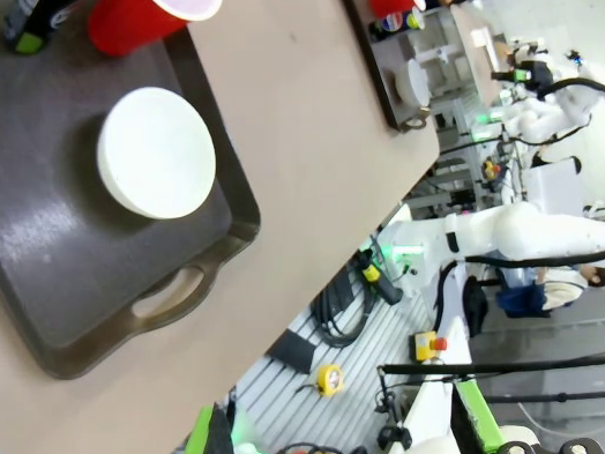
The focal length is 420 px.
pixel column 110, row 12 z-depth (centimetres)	30.0
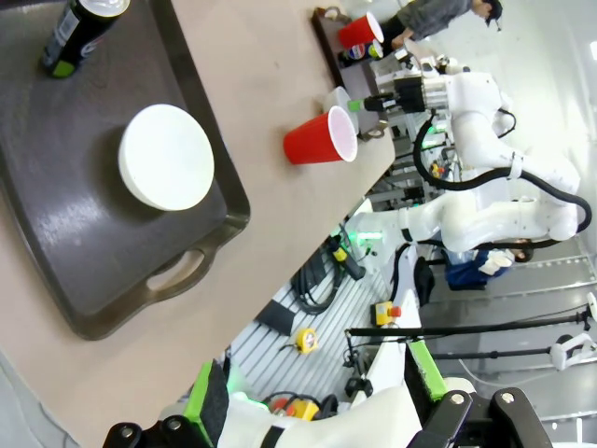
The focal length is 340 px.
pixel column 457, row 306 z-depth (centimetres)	402.9
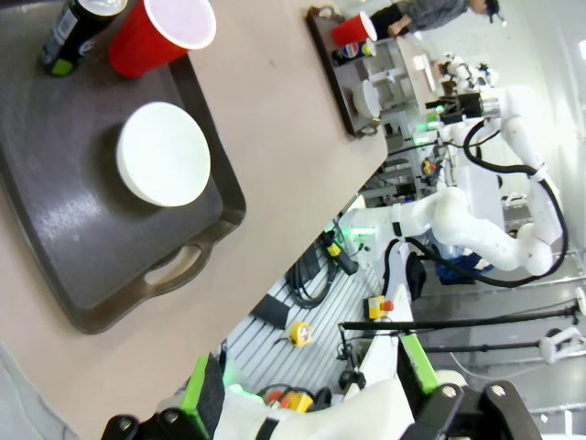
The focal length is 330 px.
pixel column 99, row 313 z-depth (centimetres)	28.3
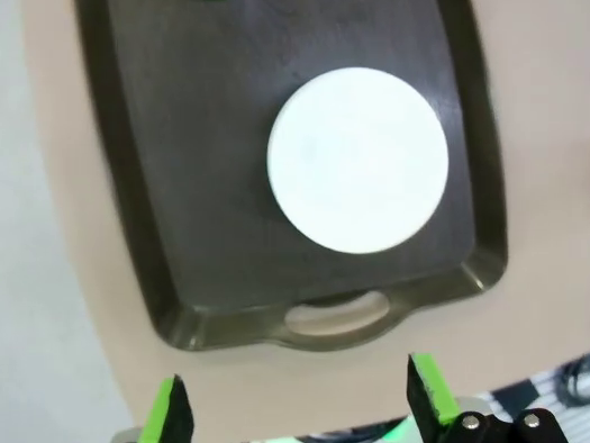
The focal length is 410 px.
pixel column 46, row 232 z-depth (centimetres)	30.0
